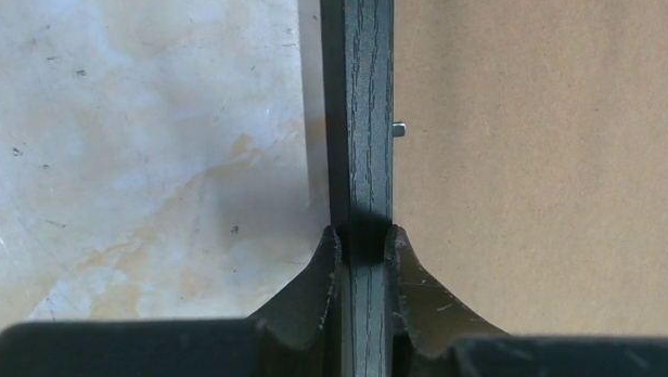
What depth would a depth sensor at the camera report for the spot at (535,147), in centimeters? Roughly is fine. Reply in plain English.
Roughly 17 cm.
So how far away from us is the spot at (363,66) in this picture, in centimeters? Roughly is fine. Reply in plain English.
Roughly 13 cm.
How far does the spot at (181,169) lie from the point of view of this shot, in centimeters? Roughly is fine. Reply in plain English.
The spot at (181,169) sits about 13 cm away.
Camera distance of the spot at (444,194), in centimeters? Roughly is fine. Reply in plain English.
The spot at (444,194) sits about 16 cm away.
